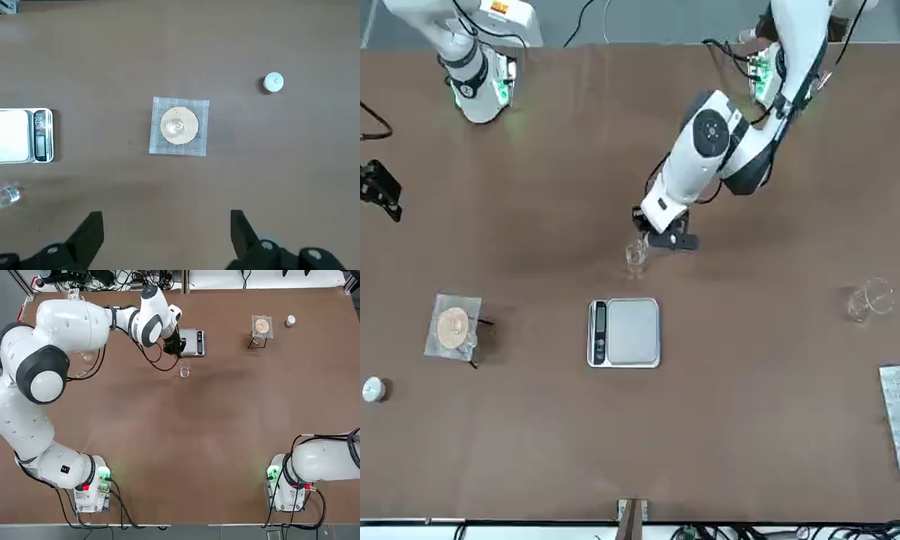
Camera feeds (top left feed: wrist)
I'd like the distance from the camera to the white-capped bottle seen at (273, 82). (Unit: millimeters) 572 mm.
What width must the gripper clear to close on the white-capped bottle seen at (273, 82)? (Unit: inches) roughly 2 in
